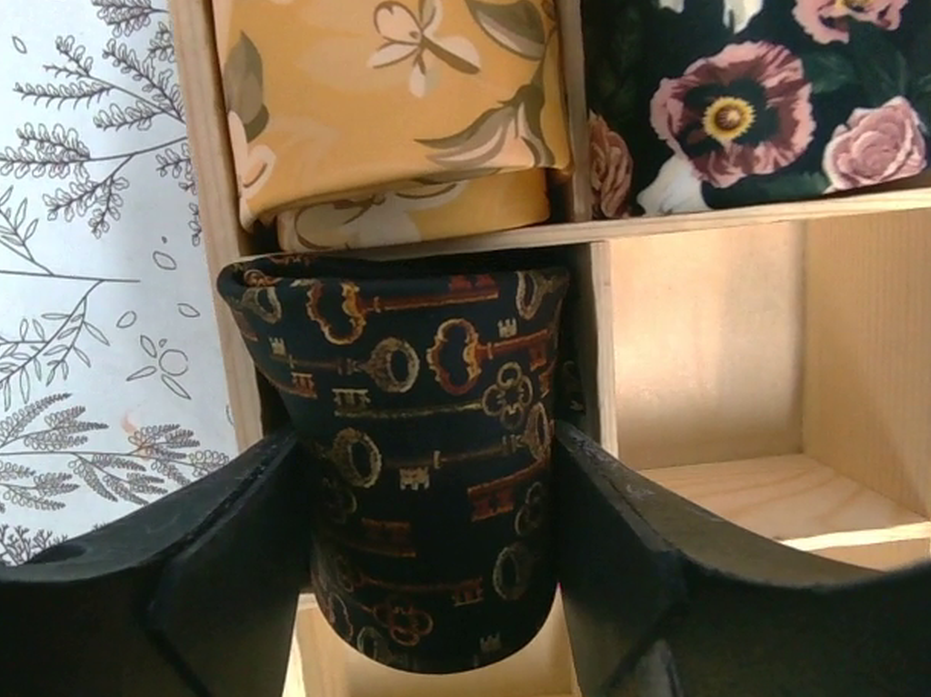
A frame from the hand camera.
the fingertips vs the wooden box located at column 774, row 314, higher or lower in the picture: Lower
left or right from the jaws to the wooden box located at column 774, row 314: Right
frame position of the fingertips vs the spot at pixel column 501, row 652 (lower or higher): Higher
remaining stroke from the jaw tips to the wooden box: 4.9cm
